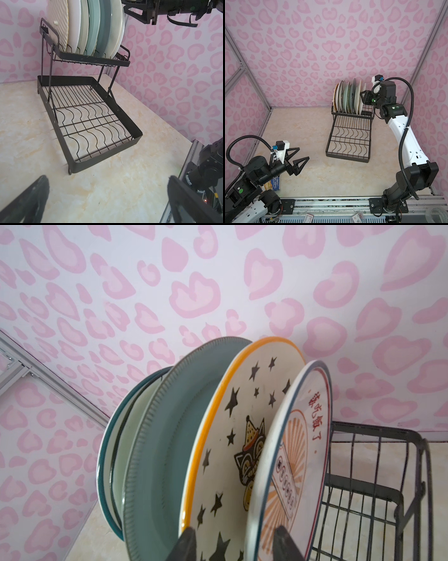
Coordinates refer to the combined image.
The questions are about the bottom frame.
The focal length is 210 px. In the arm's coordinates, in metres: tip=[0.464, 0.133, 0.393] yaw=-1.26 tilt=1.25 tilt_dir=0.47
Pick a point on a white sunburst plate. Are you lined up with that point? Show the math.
White sunburst plate: pixel (294, 456)
Where the gripper would land, going straight down: (238, 545)
Error right in the picture ≈ 0.029 m
Error up in the picture ≈ 0.070 m
Picture right, in the arm's axes = (cos(yaw), sin(yaw)) = (cos(-1.26), sin(-1.26)) = (0.306, -0.952)
Picture up, in the arm's axes = (-sin(yaw), cos(yaw)) = (0.952, 0.306)
Move = error right × picture right + error up × picture up = 0.029 × (0.306, -0.952) + 0.070 × (0.952, 0.306) = (0.076, -0.006) m
New position = tip + move = (0.464, 0.133) + (0.076, -0.006) = (0.540, 0.127) m
Length of the move = √(0.076² + (-0.006)²) = 0.076 m
Lined up (within 0.02 m)? 0.076 ≥ 0.02, so no
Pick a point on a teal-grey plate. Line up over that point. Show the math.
Teal-grey plate: pixel (165, 456)
Where the gripper would land, going straight down: (238, 545)
Error right in the picture ≈ -0.046 m
Error up in the picture ≈ 0.052 m
Picture right, in the arm's axes = (cos(yaw), sin(yaw)) = (cos(-1.26), sin(-1.26)) = (0.306, -0.952)
Picture up, in the arm's axes = (-sin(yaw), cos(yaw)) = (0.952, 0.306)
Move = error right × picture right + error up × picture up = -0.046 × (0.306, -0.952) + 0.052 × (0.952, 0.306) = (0.035, 0.060) m
New position = tip + move = (0.464, 0.133) + (0.035, 0.060) = (0.499, 0.193) m
Length of the move = √(0.035² + 0.060²) = 0.069 m
Already lined up (within 0.02 m)? 0.069 ≥ 0.02, so no
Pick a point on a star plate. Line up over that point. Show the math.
Star plate: pixel (238, 437)
Where the gripper would land, going straight down: (238, 545)
Error right in the picture ≈ 0.002 m
Error up in the picture ≈ 0.060 m
Picture right, in the arm's axes = (cos(yaw), sin(yaw)) = (cos(-1.26), sin(-1.26)) = (0.306, -0.952)
Picture up, in the arm's axes = (-sin(yaw), cos(yaw)) = (0.952, 0.306)
Move = error right × picture right + error up × picture up = 0.002 × (0.306, -0.952) + 0.060 × (0.952, 0.306) = (0.058, 0.016) m
New position = tip + move = (0.464, 0.133) + (0.058, 0.016) = (0.522, 0.149) m
Length of the move = √(0.058² + 0.016²) = 0.060 m
Already lined up (within 0.02 m)? 0.060 ≥ 0.02, so no
